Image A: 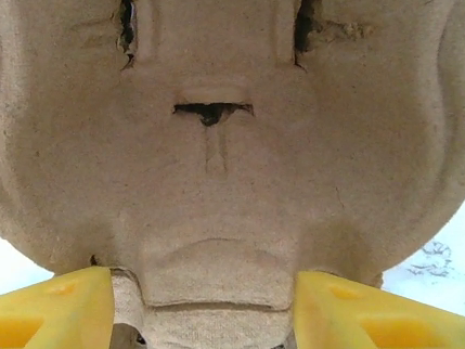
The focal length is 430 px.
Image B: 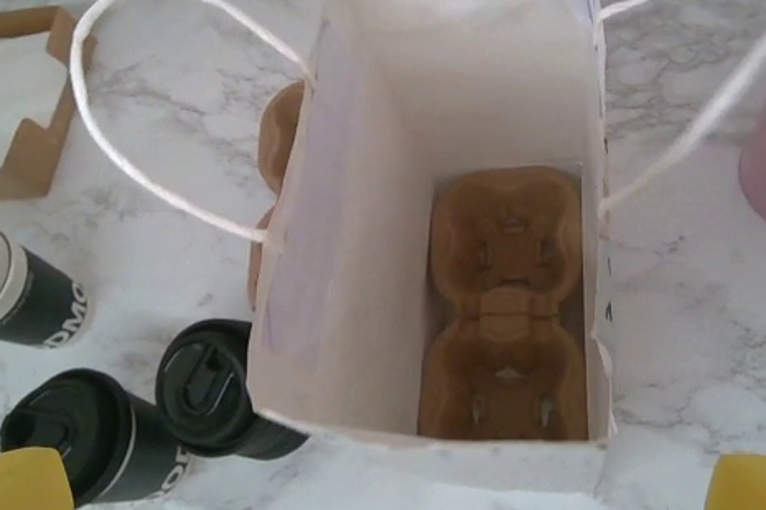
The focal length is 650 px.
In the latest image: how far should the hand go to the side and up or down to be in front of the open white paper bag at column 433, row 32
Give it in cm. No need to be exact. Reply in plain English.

Translate 2 cm to the right and 3 cm up.

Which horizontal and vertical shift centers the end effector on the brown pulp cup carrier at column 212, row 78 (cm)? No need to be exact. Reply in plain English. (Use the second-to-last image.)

It needs 0 cm to the right and 3 cm up.

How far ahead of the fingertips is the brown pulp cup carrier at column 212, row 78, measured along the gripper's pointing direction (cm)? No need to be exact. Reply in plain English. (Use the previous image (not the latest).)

4 cm forward.

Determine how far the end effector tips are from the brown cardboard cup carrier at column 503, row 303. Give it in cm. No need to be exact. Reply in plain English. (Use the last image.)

Close to 35 cm.

